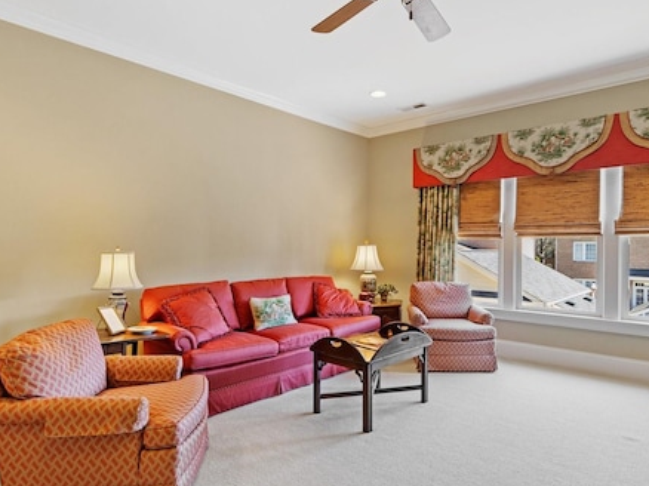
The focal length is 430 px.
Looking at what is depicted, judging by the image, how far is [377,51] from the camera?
3.74 metres

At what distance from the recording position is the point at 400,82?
4457 millimetres

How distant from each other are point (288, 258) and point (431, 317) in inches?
72.0

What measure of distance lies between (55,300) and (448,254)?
4.11 m

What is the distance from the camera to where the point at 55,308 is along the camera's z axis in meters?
3.50

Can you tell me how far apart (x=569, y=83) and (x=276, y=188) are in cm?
335

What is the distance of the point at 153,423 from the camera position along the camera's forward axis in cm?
205

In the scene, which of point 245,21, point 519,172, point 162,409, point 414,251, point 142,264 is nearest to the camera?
point 162,409

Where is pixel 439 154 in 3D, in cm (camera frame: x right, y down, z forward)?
(147, -111, 536)

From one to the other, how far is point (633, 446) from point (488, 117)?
12.2 ft

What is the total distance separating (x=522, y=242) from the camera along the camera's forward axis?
4.87 meters

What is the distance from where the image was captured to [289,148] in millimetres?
5229

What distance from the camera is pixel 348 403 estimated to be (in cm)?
348

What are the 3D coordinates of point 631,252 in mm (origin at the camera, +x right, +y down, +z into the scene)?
(3091, 98, 4120)

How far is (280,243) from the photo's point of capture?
5.12m

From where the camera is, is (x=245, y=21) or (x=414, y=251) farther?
(x=414, y=251)

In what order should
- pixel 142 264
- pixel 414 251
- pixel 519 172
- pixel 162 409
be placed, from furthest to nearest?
pixel 414 251
pixel 519 172
pixel 142 264
pixel 162 409

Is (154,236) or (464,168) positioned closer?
(154,236)

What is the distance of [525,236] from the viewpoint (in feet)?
15.9

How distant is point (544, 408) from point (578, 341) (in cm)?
141

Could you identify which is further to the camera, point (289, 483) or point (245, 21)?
point (245, 21)

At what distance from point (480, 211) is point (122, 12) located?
162 inches

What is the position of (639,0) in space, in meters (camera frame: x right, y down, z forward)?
(2.19, -1.68, 2.86)
